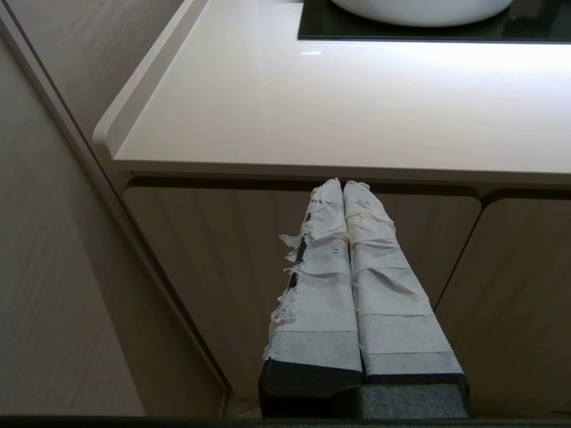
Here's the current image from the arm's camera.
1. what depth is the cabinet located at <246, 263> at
approx. 54.8 centimeters
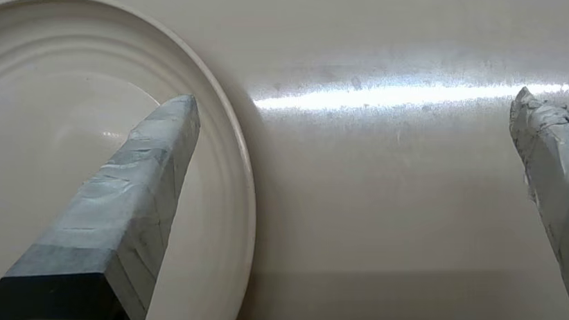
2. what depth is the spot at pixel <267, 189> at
approx. 20.9 centimeters
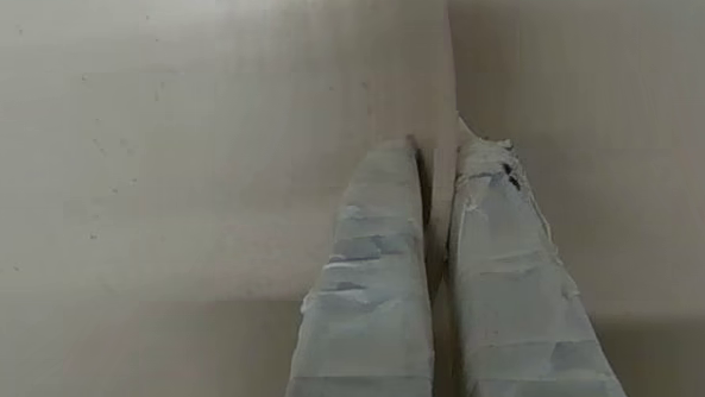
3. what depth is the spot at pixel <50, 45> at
approx. 15.4 centimeters
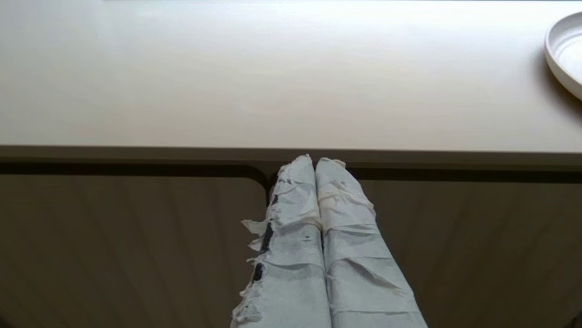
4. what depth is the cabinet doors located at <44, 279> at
approx. 55.9 centimeters
